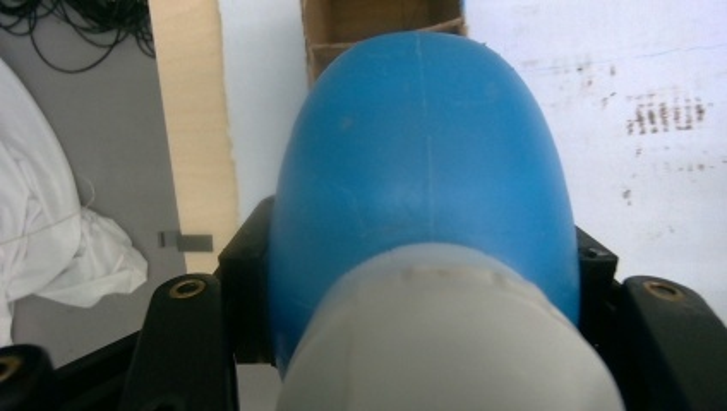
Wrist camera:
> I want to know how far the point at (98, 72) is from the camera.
110.3 centimetres
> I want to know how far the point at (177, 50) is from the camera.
42.3 centimetres
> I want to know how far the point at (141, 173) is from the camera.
112.6 centimetres
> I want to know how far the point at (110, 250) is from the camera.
113.2 centimetres
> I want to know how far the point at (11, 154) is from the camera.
108.5 centimetres
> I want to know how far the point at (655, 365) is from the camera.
6.0 centimetres
